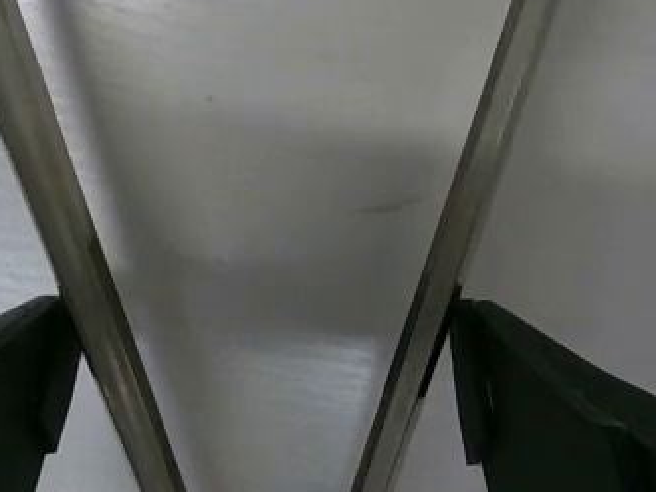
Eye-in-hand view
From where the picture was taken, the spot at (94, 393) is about 17 centimetres away.
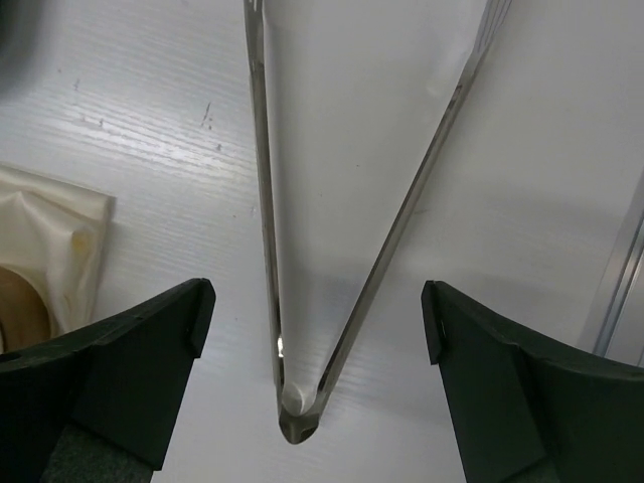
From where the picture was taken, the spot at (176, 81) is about 20 centimetres away.
